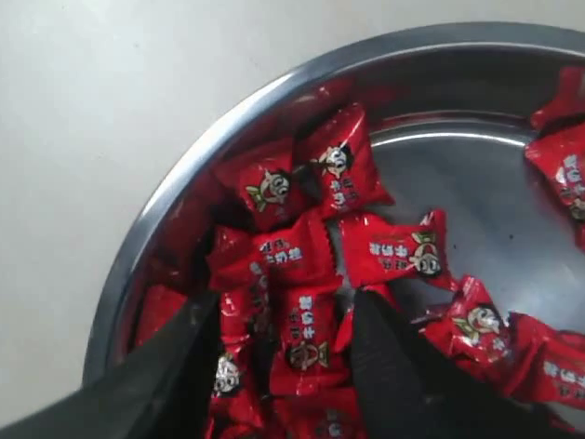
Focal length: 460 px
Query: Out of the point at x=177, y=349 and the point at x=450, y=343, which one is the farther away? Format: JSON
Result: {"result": "point at x=450, y=343"}
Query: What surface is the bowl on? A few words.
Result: A plain, pale surface
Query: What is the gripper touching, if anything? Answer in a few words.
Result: Apparently some wrapped candies
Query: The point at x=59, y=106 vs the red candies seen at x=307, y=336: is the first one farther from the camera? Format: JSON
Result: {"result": true}
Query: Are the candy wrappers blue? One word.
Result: Red
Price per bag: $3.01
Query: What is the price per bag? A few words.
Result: $3.01 per bag
